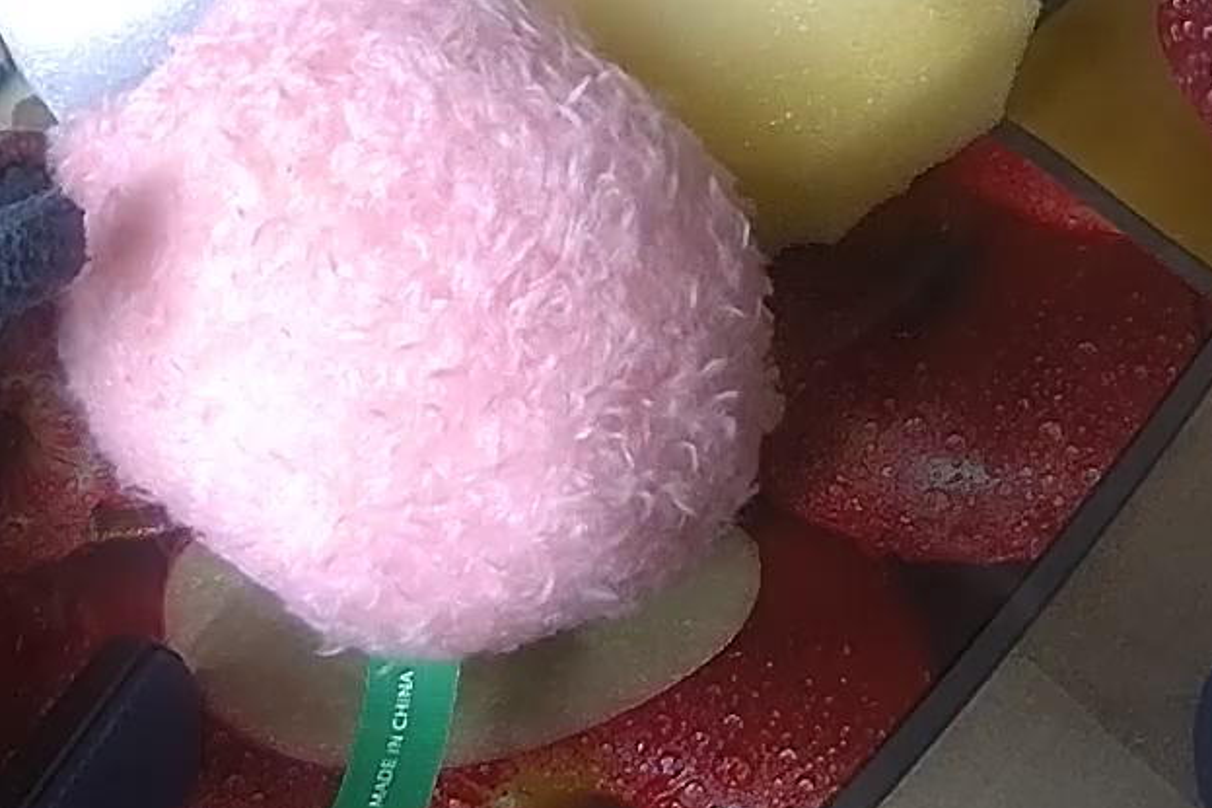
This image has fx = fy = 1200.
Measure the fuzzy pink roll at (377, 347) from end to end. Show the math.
Physical size ≈ 5.2 cm
Opposite edges: (210, 547), (612, 69)
Size in pixels = √((612 - 210)² + (547 - 69)²) = 625 px
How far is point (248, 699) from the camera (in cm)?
11.3
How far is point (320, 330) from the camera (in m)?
0.088
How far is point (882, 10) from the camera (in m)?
0.126
